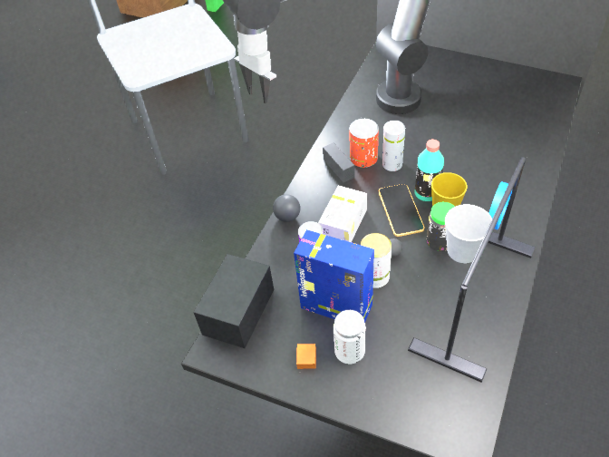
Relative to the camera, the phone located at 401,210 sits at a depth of 1.5 m.
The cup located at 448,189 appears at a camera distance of 1.5 m.
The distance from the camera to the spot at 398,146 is 1.5 m.
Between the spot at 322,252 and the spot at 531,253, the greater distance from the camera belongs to the spot at 531,253.
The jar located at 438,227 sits 1.4 m from the camera.
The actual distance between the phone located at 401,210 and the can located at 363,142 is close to 0.2 m.
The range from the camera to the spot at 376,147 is 1.6 m.
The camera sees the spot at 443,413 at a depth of 1.2 m.
